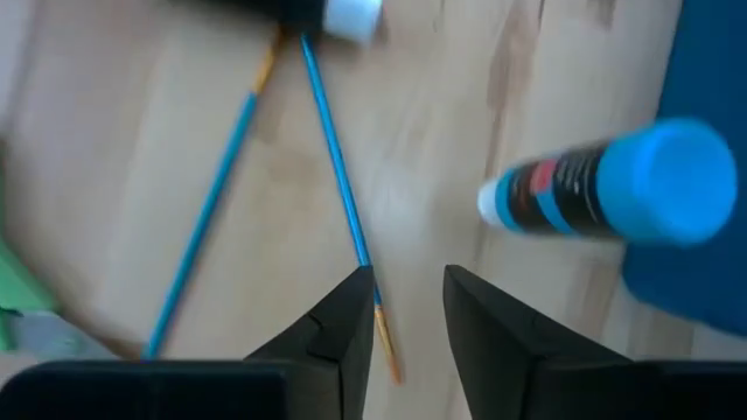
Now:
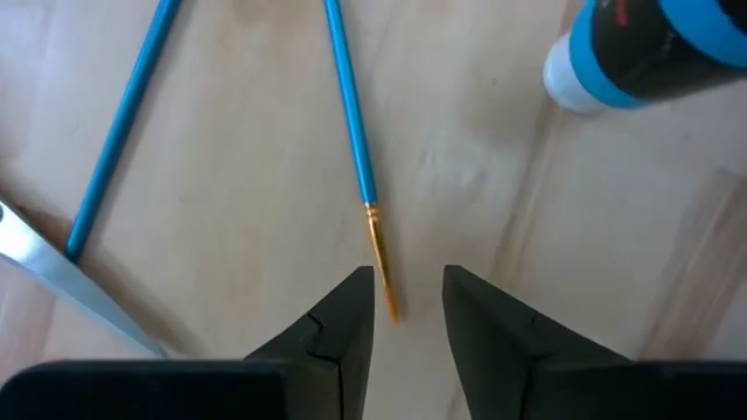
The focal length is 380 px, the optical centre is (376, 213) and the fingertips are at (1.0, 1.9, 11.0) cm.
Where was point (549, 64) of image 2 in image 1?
[480, 196]
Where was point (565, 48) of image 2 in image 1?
[491, 193]
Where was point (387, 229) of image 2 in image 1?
[389, 320]
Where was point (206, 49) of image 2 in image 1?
[252, 196]
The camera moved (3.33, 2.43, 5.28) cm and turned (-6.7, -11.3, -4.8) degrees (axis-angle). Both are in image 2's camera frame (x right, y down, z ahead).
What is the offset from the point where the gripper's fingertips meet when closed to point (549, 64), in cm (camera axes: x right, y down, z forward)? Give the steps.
Same point in image 1: (480, 196)
Lens distortion: small
Without the rotation = (480, 196) rotated by (6.7, 11.3, 4.8) degrees = (571, 161)
Disparity in y = 161 - 64 = 97 px
Pixels from centre = 161 - 213 = -52 px
Depth = (focal length × move down - pixels from centre × move ahead) / disparity = (380 × 2.43 - (-52) × 5.28) / 97 = (923.4 - (-274.56)) / 97 = 1197.96 / 97 = 12.4 cm
Right of the camera = (x - centre x) × depth / focal length = (549 - 376) × 12.4 / 380 = 5.6 cm
Down from the camera = (y - centre y) × depth / focal length = (64 - 213) × 12.4 / 380 = -4.9 cm
From the fingertips = (right, down, depth) - fingertips = (5.6, -4.9, 12.4) - (1.0, 1.9, 11.0) = (4.6, -6.8, 1.4) cm
Would closing now pinch that exact spot? no
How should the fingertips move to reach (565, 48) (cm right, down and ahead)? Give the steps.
Same point in image 1: (491, 193)
Lens distortion: small
Without the rotation = (491, 193) rotated by (6.7, 11.3, 4.8) degrees = (585, 158)
Disparity in y = 158 - 48 = 110 px
Pixels from centre = 158 - 213 = -55 px
Depth = (focal length × move down - pixels from centre × move ahead) / disparity = (380 × 2.43 - (-55) × 5.28) / 110 = (923.4 - (-290.4)) / 110 = 1213.8 / 110 = 11.0 cm
Right of the camera = (x - centre x) × depth / focal length = (565 - 376) × 11.0 / 380 = 5.5 cm
Down from the camera = (y - centre y) × depth / focal length = (48 - 213) × 11.0 / 380 = -4.8 cm
From the fingertips = (right, down, depth) - fingertips = (5.5, -4.8, 11.0) - (1.0, 1.9, 11.0) = (4.5, -6.7, 0.0) cm
Would closing now pinch that exact spot? no
